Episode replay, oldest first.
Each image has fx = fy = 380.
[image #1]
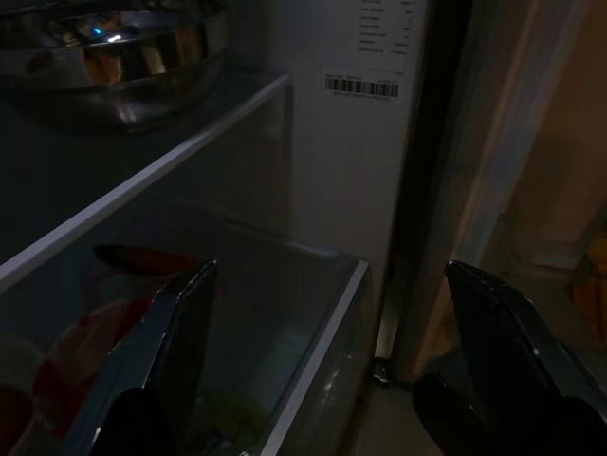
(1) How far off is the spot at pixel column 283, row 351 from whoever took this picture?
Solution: approx. 50.5 cm
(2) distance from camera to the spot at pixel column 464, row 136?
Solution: approx. 35.1 cm
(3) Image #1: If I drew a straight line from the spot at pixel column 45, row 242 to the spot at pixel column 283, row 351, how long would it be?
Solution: approx. 36.6 cm
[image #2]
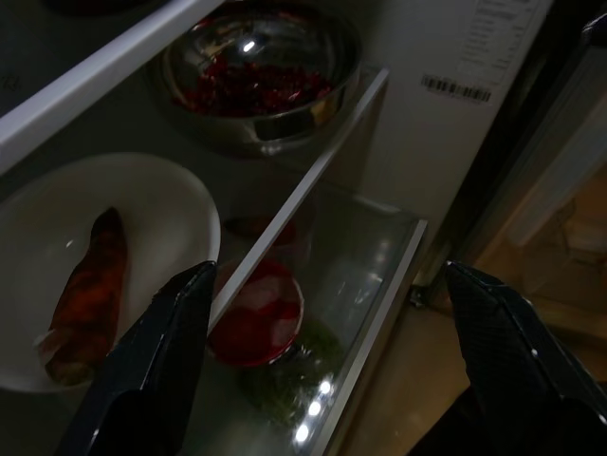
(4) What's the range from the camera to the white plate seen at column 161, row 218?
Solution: approx. 27.5 cm
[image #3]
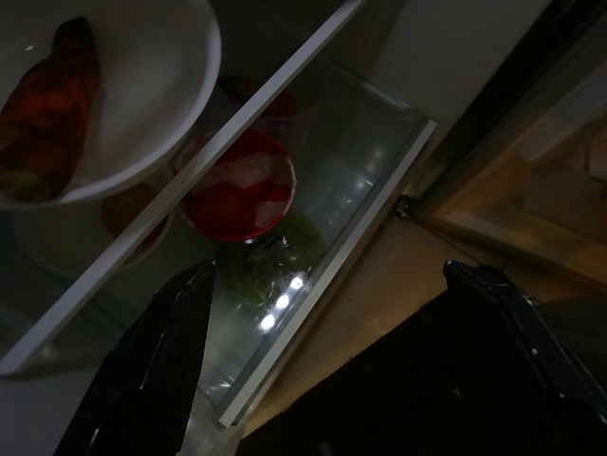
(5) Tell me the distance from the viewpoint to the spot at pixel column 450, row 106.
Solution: approx. 49.0 cm
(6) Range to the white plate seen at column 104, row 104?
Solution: approx. 19.9 cm
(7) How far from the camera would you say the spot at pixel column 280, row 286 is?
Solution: approx. 44.6 cm
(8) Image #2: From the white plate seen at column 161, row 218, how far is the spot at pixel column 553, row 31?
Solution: approx. 36.2 cm
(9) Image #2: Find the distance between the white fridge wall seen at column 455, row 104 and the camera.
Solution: approx. 40.2 cm
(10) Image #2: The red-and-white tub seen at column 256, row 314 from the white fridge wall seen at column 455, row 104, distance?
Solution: approx. 32.2 cm
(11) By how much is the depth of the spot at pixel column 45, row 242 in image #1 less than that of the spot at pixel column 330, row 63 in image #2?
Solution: 12.8 cm
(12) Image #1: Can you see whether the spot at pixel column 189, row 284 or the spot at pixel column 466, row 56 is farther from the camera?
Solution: the spot at pixel column 466, row 56
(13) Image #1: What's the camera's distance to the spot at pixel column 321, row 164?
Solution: approx. 42.3 cm
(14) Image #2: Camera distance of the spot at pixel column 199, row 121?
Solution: approx. 26.4 cm
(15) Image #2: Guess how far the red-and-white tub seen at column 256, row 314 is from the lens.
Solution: approx. 45.0 cm
